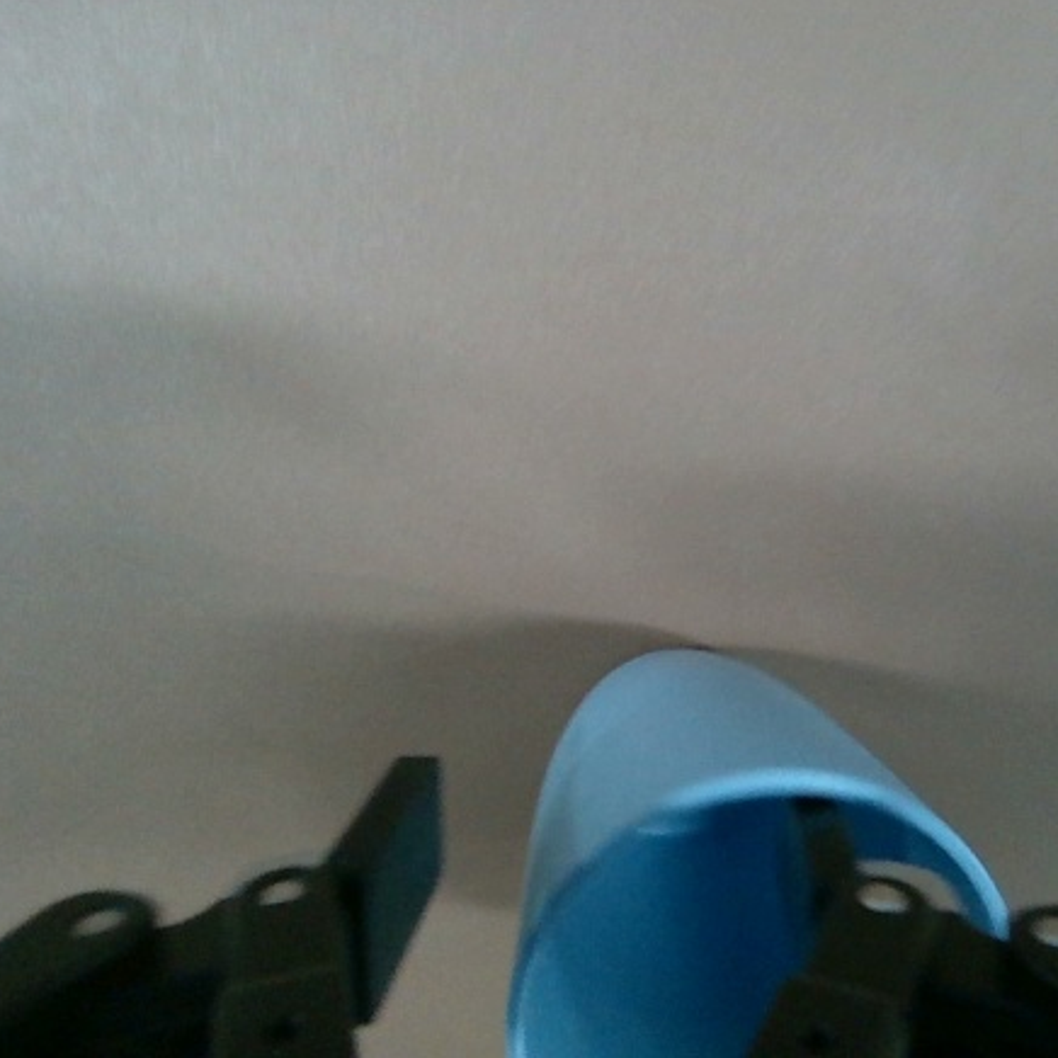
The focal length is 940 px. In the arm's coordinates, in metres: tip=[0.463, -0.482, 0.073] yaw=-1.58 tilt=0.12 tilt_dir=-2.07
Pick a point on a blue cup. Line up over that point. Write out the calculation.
Blue cup: at (668, 923)
Spot straight below the gripper: (598, 727)
Offset right in the image ≈ 0.013 m
Offset up in the image ≈ -0.045 m
Image right, in the arm's axes = (cos(yaw), sin(yaw)) = (cos(-1.58), sin(-1.58)) = (-0.009, -1.000)
Image up, in the arm's axes = (-sin(yaw), cos(yaw)) = (1.000, -0.009)
Move = offset right × image right + offset up × image up = 0.013 × (-0.009, -1.000) + (-0.045) × (1.000, -0.009) = (-0.045, -0.013) m
Target = tip + move = (0.463, -0.482) + (-0.045, -0.013) = (0.418, -0.495) m
Length of the move = √((-0.045)² + (-0.013)²) = 0.047 m
Lined up already (within 0.02 m)? 0.047 ≥ 0.02, so no
